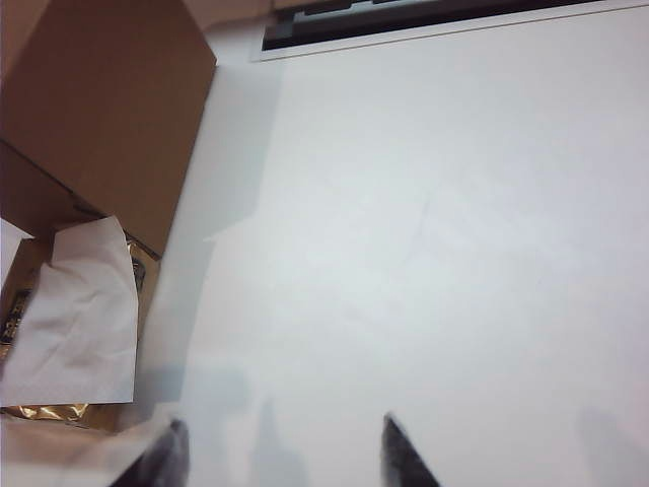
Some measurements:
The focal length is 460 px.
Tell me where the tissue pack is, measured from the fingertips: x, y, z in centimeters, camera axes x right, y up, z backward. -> (-17.0, -2.0, -22.5)
